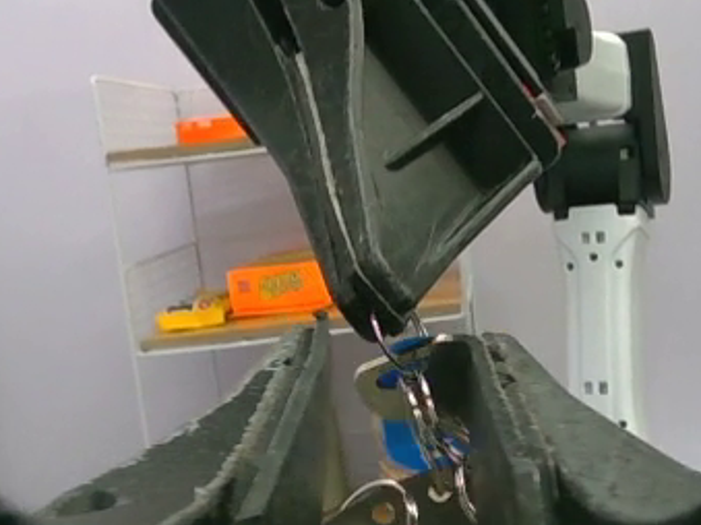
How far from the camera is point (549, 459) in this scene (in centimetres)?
8.3

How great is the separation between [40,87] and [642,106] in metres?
0.694

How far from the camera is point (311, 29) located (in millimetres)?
181

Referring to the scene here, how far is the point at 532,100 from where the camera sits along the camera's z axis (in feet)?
0.680

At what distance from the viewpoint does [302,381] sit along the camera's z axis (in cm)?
11.1

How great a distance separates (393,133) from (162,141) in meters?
0.699

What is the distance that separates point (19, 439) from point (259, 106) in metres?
0.969

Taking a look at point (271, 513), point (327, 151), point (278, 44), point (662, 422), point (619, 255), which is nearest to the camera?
point (271, 513)

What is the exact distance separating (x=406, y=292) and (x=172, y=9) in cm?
10.9

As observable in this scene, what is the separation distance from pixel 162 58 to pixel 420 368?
83.2 cm

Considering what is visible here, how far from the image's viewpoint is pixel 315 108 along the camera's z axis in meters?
0.170

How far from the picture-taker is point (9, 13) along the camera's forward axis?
0.941 metres

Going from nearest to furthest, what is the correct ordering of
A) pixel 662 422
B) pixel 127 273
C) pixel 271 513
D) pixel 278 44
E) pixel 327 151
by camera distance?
pixel 271 513 → pixel 327 151 → pixel 278 44 → pixel 127 273 → pixel 662 422

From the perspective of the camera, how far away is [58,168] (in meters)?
0.962

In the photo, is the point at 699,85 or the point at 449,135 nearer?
the point at 449,135

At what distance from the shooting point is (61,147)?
95.7 centimetres

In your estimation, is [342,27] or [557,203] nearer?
[342,27]

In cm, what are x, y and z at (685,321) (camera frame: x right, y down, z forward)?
(34.6, 6.1, 81.3)

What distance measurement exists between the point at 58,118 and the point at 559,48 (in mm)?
754

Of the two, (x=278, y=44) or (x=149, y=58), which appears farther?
(x=149, y=58)

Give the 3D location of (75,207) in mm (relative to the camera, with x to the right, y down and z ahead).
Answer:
(-316, -64, 966)

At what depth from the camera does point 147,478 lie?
0.266 feet

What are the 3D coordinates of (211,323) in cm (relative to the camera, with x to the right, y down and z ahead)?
(-12.5, 5.5, 75.8)
